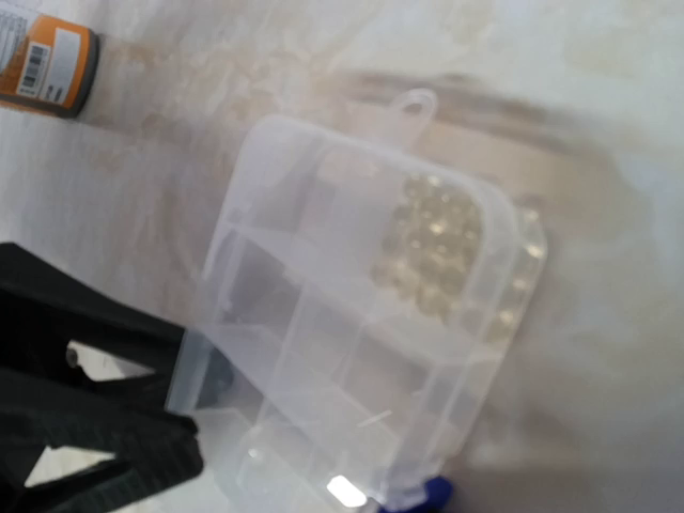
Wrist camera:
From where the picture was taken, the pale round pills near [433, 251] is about 10.5 cm away.
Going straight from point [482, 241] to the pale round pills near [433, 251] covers 1.1 cm.
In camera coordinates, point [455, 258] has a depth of 10.1 cm.
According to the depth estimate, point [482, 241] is 9.7 cm from the camera.
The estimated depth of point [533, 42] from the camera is 9.3 cm.
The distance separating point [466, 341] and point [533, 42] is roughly 5.6 cm.
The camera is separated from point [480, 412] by 9.3 cm.
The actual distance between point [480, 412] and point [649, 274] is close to 3.8 cm.
